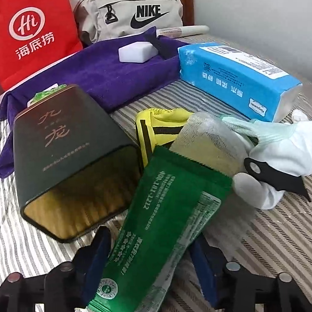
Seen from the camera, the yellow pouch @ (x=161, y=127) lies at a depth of 17.8 cm.
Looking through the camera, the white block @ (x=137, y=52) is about 30.2 cm away.
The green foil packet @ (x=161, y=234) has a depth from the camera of 10.1 cm.
